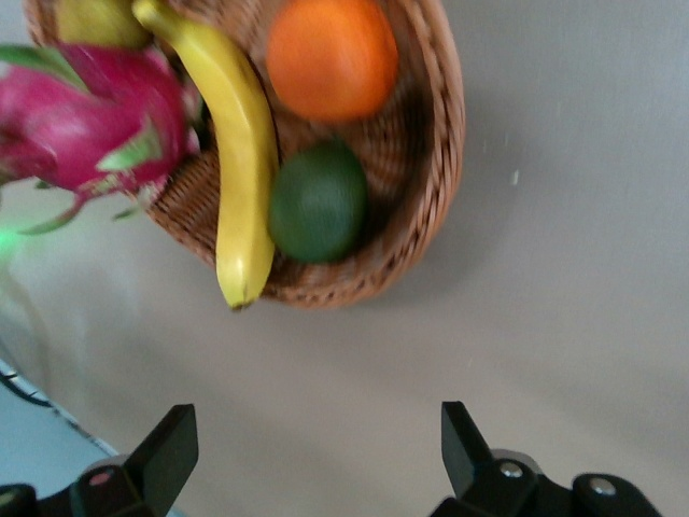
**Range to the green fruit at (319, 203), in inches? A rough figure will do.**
10 in.

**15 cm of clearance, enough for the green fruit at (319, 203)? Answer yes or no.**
Yes.

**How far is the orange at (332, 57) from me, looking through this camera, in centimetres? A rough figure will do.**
21 cm.

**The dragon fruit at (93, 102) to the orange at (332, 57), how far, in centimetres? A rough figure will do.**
15 cm.

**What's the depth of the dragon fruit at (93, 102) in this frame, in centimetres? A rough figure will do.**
24 cm.

